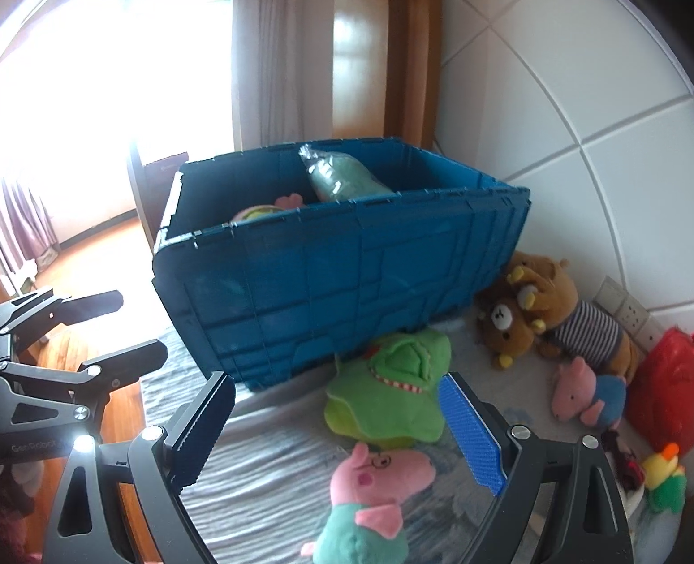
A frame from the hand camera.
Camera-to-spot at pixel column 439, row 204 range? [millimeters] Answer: 311 millimetres
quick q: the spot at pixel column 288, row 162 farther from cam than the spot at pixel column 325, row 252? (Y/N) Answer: Y
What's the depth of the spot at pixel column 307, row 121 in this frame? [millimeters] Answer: 1387 millimetres
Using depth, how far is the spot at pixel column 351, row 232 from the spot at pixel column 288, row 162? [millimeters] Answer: 393 millimetres
